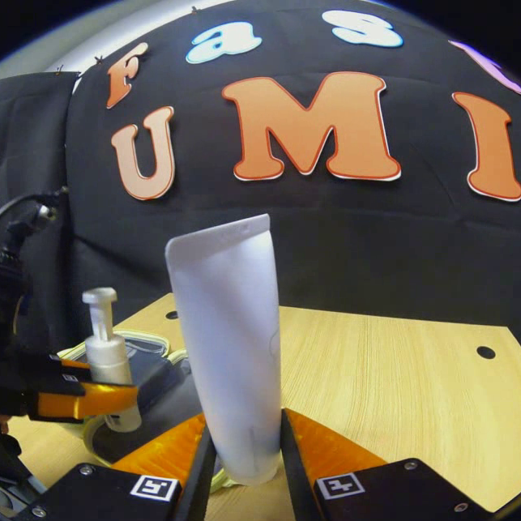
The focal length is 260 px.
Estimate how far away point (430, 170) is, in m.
0.353
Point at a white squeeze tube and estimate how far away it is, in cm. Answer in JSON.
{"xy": [231, 339], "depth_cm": 8.4}
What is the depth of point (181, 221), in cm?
68.2
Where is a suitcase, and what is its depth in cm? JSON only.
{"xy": [144, 381], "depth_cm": 39.6}
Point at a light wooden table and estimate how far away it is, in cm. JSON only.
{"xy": [411, 389], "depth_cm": 37.1}
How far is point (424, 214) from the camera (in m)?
0.413
